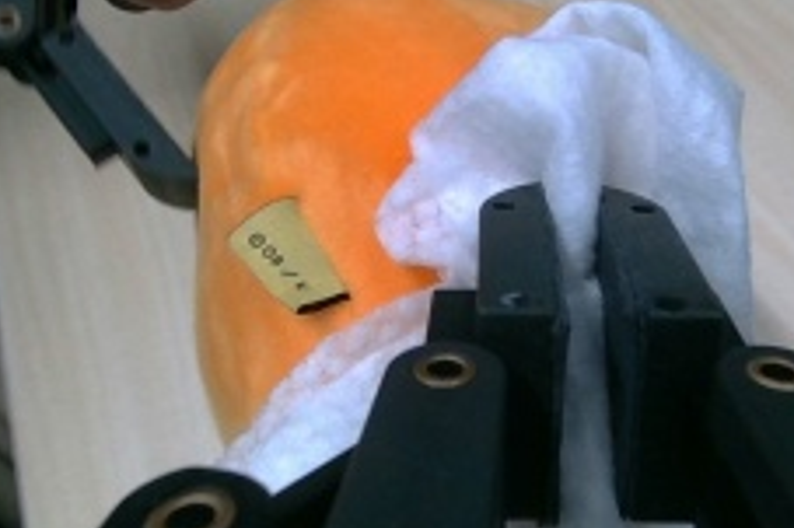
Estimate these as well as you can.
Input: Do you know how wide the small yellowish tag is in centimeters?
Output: 1.0 cm
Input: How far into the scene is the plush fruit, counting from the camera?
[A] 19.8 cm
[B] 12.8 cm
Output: B
